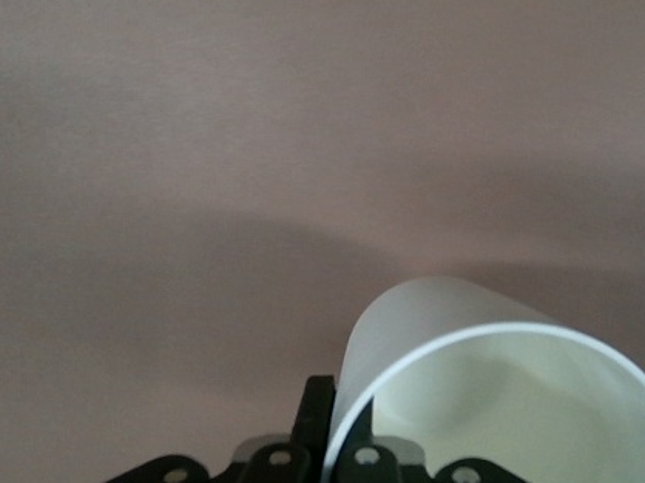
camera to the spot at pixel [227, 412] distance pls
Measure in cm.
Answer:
approximately 27.1 centimetres
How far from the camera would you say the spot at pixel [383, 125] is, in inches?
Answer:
approximately 9.5 inches
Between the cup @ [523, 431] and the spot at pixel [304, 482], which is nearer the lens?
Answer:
the spot at pixel [304, 482]
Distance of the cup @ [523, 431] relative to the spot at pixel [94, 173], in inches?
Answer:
approximately 7.8 inches
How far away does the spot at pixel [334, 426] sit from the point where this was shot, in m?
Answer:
approximately 0.128 metres
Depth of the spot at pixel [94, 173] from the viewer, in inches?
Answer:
approximately 10.3 inches
